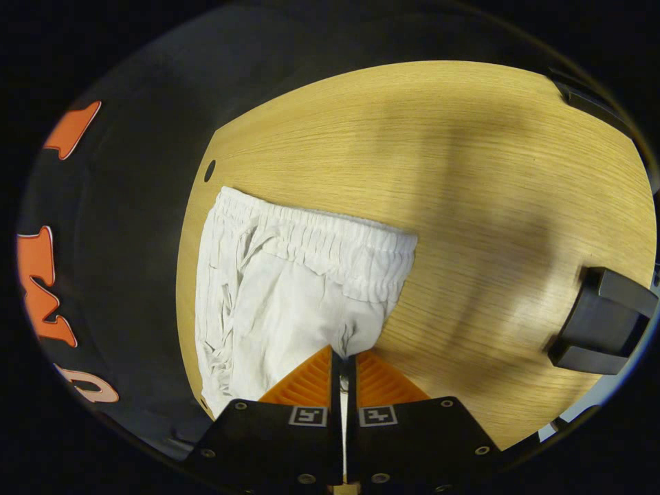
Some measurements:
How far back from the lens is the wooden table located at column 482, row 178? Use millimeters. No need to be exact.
I'd say 96 mm.

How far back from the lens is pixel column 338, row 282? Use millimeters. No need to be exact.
I'd say 146 mm.

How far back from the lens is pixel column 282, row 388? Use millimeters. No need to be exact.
I'd say 85 mm.

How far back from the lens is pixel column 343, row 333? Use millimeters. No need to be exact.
I'd say 135 mm.

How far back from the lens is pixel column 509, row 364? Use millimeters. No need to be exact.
I'd say 72 mm.

